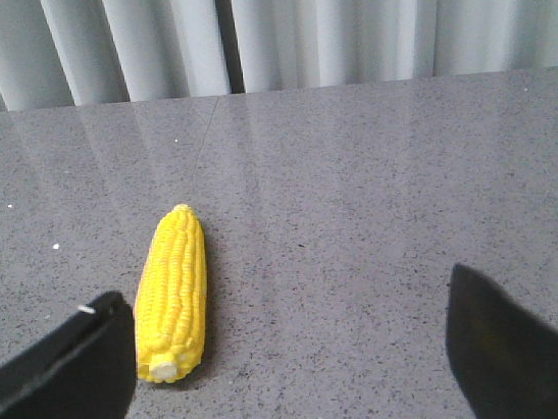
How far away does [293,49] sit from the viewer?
0.728 metres

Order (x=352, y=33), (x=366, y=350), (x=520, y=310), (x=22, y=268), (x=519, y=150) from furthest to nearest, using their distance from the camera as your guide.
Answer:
(x=352, y=33) → (x=519, y=150) → (x=22, y=268) → (x=366, y=350) → (x=520, y=310)

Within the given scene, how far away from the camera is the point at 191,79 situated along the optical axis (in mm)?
756

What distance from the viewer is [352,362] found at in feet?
1.123

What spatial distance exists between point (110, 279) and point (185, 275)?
0.334ft

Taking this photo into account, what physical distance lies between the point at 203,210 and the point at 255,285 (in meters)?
0.126

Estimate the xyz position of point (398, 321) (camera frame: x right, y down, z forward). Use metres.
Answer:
(0.086, 0.080, 0.365)

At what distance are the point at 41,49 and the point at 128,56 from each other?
0.437 ft

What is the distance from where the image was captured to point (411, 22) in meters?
0.680

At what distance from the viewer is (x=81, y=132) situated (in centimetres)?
69.1

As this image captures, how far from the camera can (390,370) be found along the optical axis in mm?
334

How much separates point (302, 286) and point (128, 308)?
299 millimetres

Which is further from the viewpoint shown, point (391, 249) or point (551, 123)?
point (551, 123)

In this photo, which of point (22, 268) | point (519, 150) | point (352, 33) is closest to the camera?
point (22, 268)

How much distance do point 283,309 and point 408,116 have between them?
34.8cm

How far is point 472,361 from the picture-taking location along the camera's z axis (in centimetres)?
10.6

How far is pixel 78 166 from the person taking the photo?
608 mm

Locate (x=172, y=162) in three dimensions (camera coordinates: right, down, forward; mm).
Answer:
(-126, -56, 594)

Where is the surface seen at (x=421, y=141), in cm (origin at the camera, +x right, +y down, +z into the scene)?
(16.4, -7.9, 57.4)

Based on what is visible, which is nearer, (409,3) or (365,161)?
(365,161)

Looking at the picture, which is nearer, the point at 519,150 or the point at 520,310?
the point at 520,310

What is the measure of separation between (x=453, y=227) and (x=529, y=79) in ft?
1.194

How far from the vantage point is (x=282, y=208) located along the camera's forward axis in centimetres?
49.4
